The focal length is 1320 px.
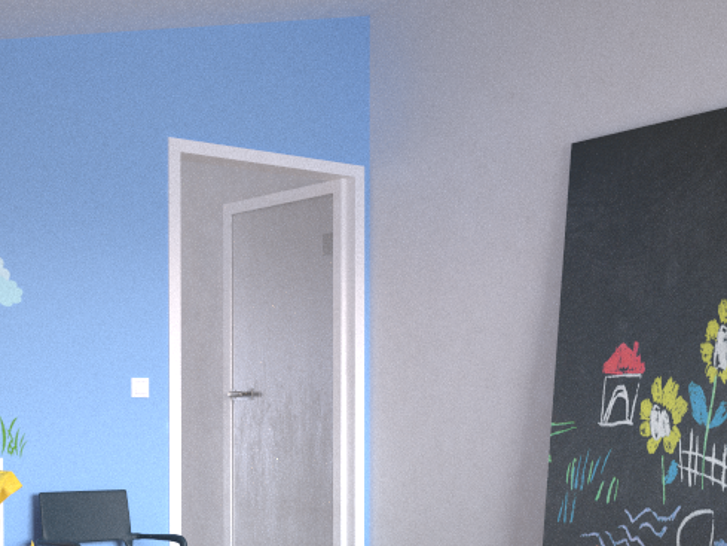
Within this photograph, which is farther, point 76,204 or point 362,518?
point 362,518

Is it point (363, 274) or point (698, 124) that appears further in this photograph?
point (363, 274)

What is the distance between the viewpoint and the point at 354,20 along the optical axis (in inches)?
246

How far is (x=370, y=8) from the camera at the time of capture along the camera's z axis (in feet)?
20.1

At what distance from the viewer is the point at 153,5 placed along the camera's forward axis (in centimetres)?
511

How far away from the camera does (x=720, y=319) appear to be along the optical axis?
177 inches

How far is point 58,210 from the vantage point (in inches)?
206

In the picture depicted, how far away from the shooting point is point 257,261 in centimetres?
665

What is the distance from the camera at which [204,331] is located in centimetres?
731

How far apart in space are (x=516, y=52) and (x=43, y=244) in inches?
80.6

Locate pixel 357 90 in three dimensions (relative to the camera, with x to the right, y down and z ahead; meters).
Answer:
(-0.03, -0.83, 6.23)

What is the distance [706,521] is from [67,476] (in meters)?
2.45

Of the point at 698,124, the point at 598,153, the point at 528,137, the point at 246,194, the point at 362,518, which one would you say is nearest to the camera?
the point at 698,124

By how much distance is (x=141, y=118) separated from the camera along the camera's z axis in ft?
18.1

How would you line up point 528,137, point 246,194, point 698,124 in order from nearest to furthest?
point 698,124 → point 528,137 → point 246,194

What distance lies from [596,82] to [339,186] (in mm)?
1475

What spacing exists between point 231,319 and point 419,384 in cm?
135

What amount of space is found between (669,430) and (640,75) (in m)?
1.33

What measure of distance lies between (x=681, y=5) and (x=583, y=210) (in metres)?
0.79

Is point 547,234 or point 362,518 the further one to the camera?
point 362,518

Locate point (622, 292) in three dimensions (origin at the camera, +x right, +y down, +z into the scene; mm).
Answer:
(939, 74, 4854)

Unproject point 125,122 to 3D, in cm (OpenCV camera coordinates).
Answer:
(-97, -60, 546)

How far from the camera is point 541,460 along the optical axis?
522 cm
